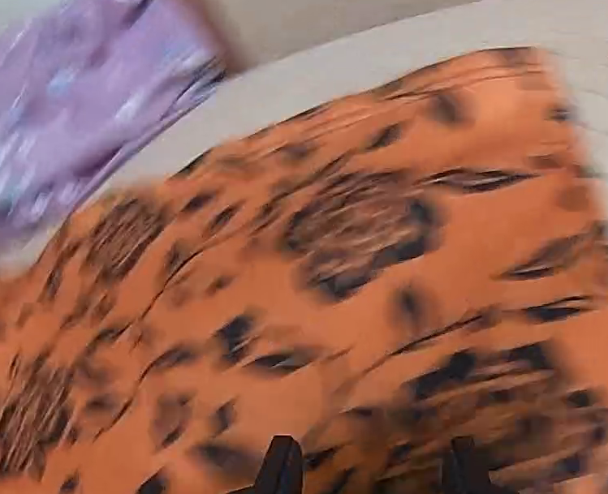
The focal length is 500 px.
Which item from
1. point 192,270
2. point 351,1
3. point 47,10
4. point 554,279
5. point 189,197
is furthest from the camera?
point 47,10

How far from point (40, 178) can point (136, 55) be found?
0.177 meters

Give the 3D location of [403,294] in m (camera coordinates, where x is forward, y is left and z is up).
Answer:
(0.187, -0.038, -0.018)

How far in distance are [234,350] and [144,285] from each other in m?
0.094

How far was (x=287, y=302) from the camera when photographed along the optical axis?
0.211m

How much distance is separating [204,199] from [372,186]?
110mm

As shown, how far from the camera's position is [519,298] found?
15.9 cm

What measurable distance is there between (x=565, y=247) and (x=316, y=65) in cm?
35.4

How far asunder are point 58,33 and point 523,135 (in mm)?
602

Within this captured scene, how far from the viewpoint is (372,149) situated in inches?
9.84

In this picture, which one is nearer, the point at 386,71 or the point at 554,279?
the point at 554,279

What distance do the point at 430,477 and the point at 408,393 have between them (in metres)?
0.030

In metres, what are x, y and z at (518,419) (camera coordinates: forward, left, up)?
(0.132, -0.064, -0.051)

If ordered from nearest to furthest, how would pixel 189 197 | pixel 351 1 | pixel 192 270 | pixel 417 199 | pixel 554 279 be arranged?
pixel 554 279 → pixel 417 199 → pixel 192 270 → pixel 189 197 → pixel 351 1

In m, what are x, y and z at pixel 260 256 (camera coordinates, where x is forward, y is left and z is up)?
(0.239, 0.021, -0.004)

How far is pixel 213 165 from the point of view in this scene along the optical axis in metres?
0.307

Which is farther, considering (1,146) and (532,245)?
(1,146)

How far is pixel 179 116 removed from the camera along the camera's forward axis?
51.1cm

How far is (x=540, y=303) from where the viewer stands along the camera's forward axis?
0.153 m

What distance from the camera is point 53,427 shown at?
22.2cm

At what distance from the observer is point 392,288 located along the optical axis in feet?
0.628

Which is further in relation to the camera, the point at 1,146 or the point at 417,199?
the point at 1,146

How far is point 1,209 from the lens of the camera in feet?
1.602
